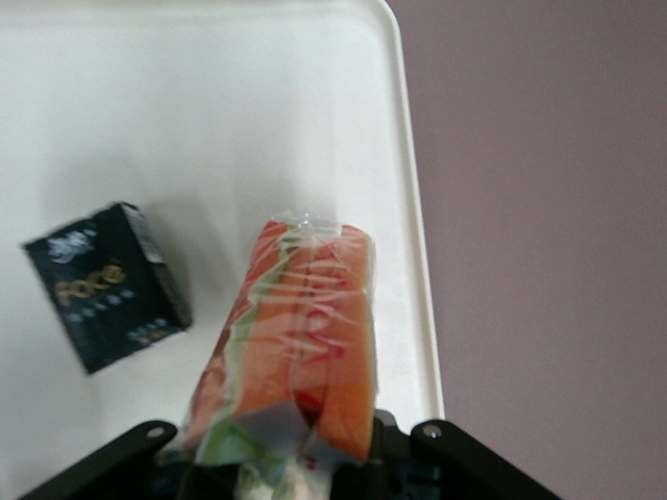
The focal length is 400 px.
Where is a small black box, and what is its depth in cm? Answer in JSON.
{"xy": [107, 285], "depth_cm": 19.7}
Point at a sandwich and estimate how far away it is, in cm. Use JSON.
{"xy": [305, 330], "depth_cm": 10.3}
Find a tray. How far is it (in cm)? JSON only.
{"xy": [210, 116], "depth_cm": 23.3}
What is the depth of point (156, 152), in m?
0.229
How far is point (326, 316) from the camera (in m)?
0.108
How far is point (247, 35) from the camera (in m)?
0.237
